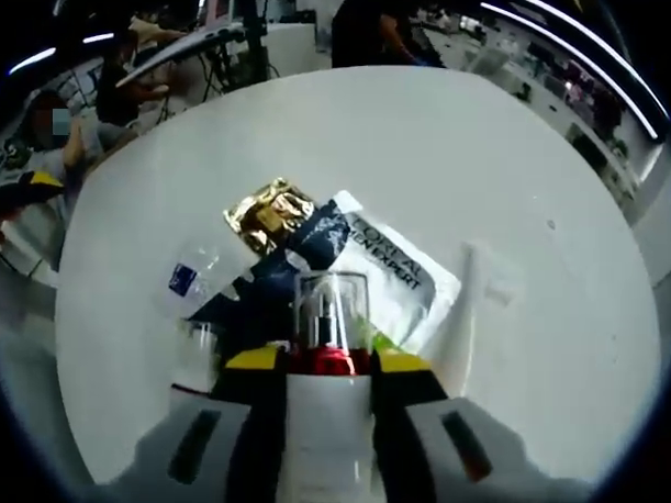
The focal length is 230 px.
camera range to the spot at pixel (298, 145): 8.7 in
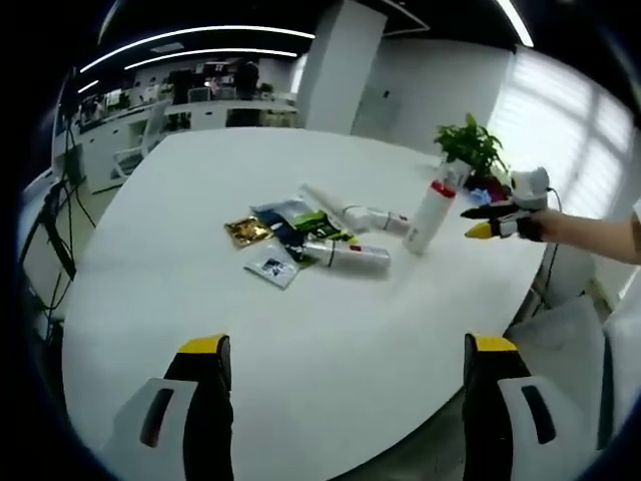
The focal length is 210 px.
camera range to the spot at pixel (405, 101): 93.5 in
